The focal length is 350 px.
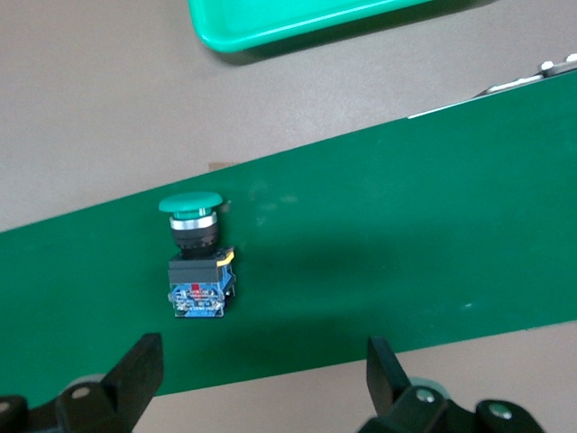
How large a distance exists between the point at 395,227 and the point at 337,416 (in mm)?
199

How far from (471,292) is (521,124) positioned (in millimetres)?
107

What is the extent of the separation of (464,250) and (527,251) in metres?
0.037

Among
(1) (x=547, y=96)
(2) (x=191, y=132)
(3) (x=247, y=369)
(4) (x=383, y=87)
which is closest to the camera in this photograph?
(1) (x=547, y=96)

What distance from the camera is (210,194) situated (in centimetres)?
23.1

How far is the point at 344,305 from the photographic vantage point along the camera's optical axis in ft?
0.758

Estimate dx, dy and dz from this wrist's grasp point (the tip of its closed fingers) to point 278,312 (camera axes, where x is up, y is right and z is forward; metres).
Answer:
(-0.005, 0.002, 0.074)

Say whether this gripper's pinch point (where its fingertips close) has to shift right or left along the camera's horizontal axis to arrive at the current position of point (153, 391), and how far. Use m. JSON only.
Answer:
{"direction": "left", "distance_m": 0.045}

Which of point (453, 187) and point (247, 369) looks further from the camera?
point (247, 369)

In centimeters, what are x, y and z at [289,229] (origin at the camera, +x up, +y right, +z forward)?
(-0.8, -0.1, 23.1)

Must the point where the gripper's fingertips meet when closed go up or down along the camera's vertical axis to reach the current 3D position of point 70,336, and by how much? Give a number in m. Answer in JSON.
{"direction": "down", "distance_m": 0.030}

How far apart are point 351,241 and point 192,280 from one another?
0.103 m

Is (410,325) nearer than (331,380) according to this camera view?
Yes

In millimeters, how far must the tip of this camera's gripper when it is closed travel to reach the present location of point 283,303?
73

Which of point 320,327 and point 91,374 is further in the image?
point 91,374

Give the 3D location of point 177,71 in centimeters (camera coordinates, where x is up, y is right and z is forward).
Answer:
(12.7, -9.9, 30.2)

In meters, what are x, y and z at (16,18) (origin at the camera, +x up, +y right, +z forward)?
(0.182, -0.249, 0.316)

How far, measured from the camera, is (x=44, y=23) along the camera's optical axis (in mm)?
313

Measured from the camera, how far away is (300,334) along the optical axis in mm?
237

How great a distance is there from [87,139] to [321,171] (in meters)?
0.232

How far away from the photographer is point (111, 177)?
32.1 cm

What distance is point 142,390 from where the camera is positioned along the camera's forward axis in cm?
13.0

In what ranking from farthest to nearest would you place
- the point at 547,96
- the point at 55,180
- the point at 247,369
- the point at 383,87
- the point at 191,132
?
the point at 55,180 > the point at 191,132 > the point at 383,87 > the point at 247,369 > the point at 547,96

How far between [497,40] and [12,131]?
1.419ft

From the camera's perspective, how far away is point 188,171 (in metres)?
0.310

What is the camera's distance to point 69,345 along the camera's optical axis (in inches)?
10.25

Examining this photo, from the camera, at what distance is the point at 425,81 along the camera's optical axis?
0.276 meters
